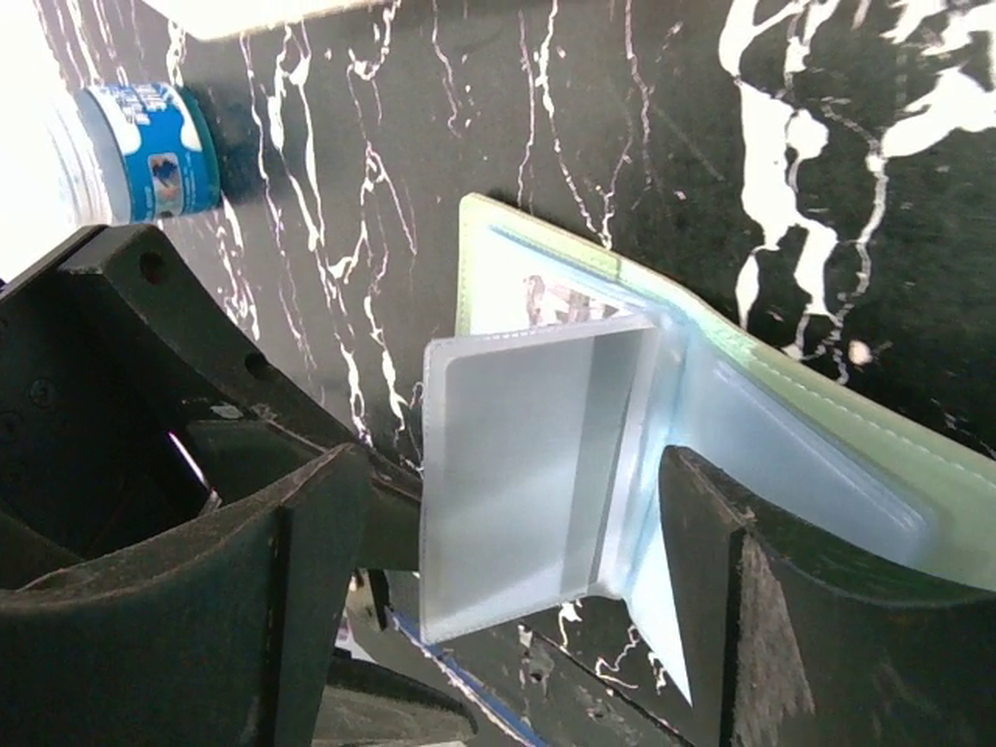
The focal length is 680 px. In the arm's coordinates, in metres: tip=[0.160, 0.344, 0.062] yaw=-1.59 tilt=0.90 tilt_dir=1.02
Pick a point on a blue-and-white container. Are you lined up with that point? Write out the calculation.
Blue-and-white container: pixel (128, 131)
Spot straight below the gripper: (576, 426)
Error right in the picture ≈ -0.268 m
Error up in the picture ≈ 0.047 m
Picture right, in the arm's axes = (cos(yaw), sin(yaw)) = (cos(-1.59), sin(-1.59)) = (-0.019, -1.000)
Picture up, in the arm's axes = (-sin(yaw), cos(yaw)) = (1.000, -0.019)
Move = error right · picture right + error up · picture up = -0.268 · (-0.019, -1.000) + 0.047 · (1.000, -0.019) = (0.052, 0.267) m
New position = tip + move = (0.160, 0.344) + (0.052, 0.267) = (0.212, 0.611) m
Length of the move = √(0.052² + 0.267²) = 0.272 m
Lined up (within 0.02 m)? 0.272 ≥ 0.02, so no
